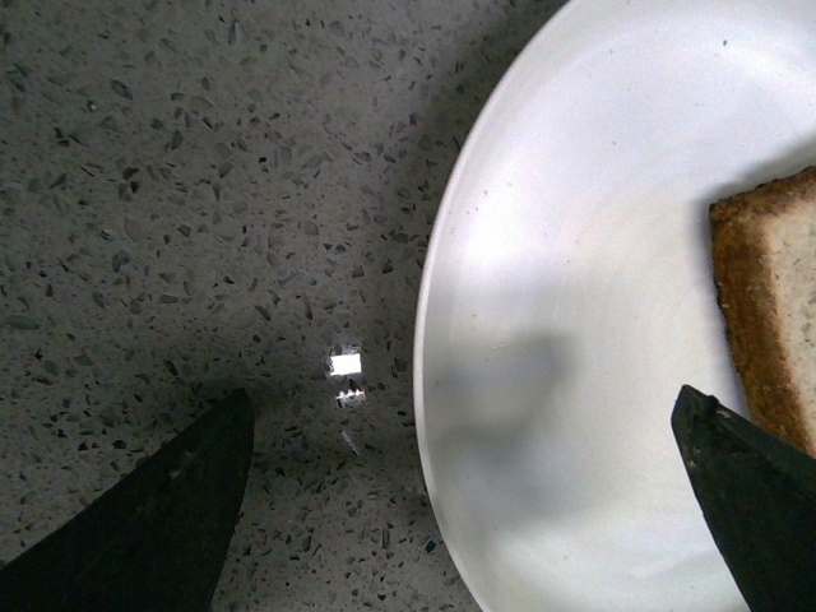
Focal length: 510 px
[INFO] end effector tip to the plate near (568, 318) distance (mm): 37
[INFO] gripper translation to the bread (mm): right by 74 / up by 25 / forward by 34
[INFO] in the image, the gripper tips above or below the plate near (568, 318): below
